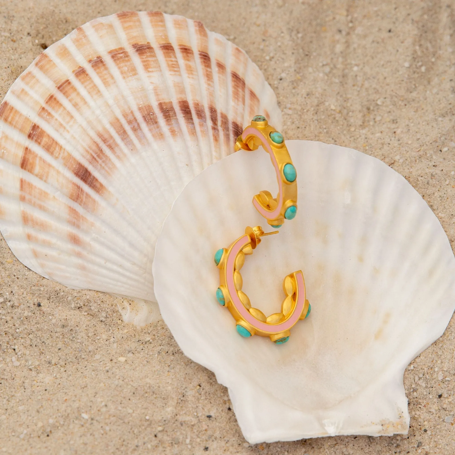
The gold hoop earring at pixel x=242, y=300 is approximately 3.7 centimetres in width.
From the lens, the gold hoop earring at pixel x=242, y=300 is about 25.0 centimetres away.
